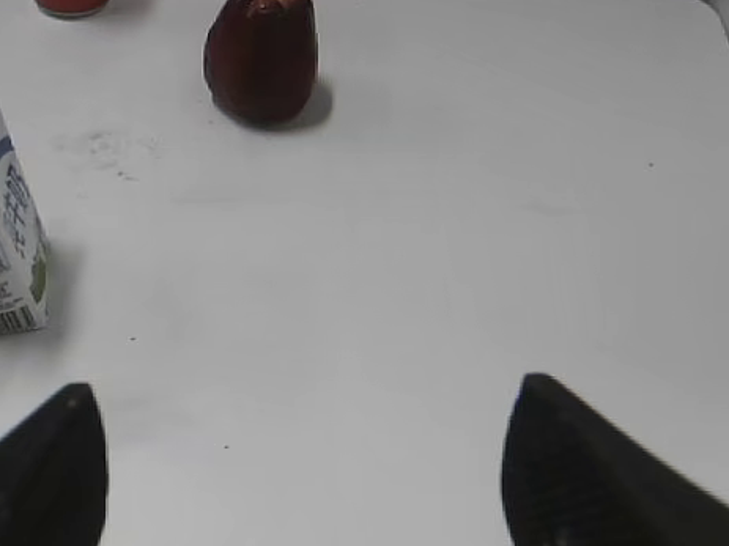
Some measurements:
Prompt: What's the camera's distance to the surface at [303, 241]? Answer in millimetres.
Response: 408 mm.

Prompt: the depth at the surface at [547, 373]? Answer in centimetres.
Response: 36.9 cm.

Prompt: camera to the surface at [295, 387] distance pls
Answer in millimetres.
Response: 349 mm.

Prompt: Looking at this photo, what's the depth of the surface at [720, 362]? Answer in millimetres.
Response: 384 mm.

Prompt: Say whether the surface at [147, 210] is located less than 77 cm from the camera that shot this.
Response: Yes.

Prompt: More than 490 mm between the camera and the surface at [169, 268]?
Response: No.

